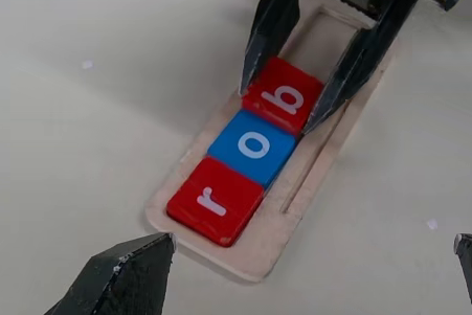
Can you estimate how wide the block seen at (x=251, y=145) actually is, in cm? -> roughly 3.1 cm
